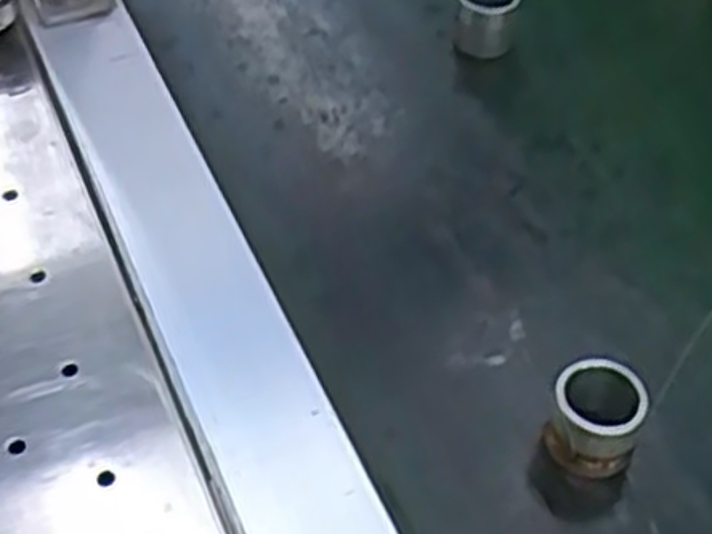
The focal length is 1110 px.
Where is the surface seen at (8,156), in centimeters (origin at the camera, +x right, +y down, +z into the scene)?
(-11.9, -3.8, 38.1)

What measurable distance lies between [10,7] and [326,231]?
0.153m

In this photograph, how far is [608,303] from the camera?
354mm

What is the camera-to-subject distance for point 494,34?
16.76 inches

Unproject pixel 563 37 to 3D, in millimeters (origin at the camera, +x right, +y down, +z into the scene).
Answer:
(82, -91, 435)

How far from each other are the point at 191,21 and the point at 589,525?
25.1cm

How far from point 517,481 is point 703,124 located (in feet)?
0.577

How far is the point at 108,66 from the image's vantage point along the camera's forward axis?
1.392 feet

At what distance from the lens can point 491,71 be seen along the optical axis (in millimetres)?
429

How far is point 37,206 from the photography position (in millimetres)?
366

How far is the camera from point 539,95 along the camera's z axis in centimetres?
41.4

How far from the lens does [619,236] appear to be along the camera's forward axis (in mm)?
372

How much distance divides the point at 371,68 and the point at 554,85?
0.231 feet

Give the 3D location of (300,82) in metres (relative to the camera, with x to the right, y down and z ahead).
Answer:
(-0.021, -0.070, 0.419)

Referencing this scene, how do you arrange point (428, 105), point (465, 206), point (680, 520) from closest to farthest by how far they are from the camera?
1. point (680, 520)
2. point (465, 206)
3. point (428, 105)

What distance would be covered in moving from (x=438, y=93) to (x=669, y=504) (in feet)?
0.600

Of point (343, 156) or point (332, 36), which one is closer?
point (343, 156)

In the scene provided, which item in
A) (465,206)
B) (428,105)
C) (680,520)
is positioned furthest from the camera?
(428,105)

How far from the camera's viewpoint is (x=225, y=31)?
0.436 m

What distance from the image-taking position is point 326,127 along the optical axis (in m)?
0.402

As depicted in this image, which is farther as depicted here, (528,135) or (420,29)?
(420,29)

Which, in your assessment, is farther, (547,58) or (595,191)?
(547,58)

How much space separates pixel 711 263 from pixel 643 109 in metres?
0.075
